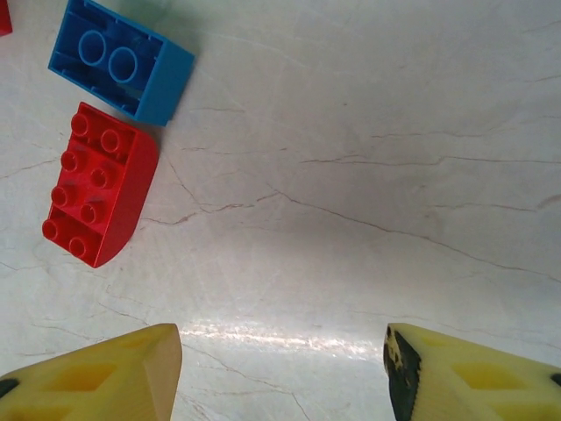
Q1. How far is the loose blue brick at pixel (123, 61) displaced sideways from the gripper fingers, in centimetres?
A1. 6.1 centimetres left

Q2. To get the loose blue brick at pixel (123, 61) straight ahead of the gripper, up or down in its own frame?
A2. Up

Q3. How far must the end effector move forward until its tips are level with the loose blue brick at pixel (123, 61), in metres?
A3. About 0.076 metres

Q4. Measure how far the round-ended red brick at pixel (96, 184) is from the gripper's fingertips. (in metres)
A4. About 0.099 metres

